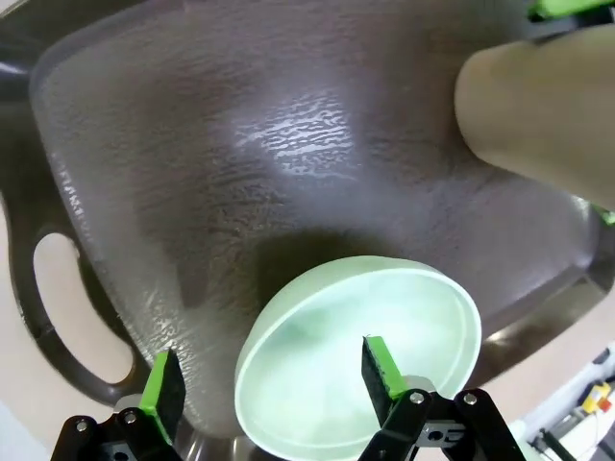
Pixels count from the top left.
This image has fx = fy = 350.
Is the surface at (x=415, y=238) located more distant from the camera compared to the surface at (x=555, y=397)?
no
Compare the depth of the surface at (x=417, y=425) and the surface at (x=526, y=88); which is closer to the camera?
The surface at (x=417, y=425) is the nearer one.
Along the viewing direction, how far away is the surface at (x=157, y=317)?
Roughly 0.166 m.
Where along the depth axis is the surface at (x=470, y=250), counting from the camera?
Its depth is about 0.188 m.
